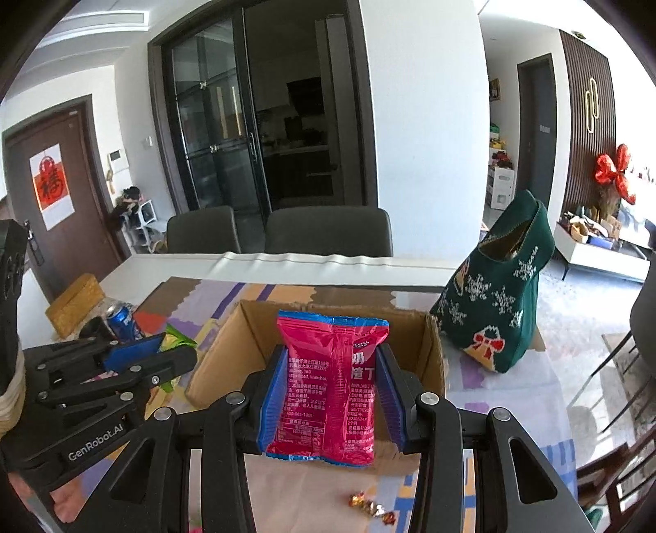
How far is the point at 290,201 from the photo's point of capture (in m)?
3.451

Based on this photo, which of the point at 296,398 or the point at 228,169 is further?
the point at 228,169

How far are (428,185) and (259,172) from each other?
102.1cm

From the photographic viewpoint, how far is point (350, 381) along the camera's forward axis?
4.19 inches

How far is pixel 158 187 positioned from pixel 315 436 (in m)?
2.205

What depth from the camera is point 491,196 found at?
2747mm

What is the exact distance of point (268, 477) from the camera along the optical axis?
9.57 inches

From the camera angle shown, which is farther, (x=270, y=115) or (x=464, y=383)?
(x=270, y=115)

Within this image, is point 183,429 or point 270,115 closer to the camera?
point 183,429

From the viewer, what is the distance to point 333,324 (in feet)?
0.380

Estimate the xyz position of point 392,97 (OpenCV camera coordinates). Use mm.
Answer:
(294, -888, 949)

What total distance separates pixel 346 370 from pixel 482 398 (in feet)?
1.031

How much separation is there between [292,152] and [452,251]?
263.0 cm

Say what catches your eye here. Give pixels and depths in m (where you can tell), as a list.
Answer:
- pink snack bag (328, 385): 0.106 m
- wrapped candy (369, 508)

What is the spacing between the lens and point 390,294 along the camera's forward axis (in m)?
0.522

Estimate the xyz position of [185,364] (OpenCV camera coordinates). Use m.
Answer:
(-0.090, 0.051, 0.132)

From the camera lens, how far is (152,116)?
1226mm

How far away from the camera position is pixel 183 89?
1179 mm
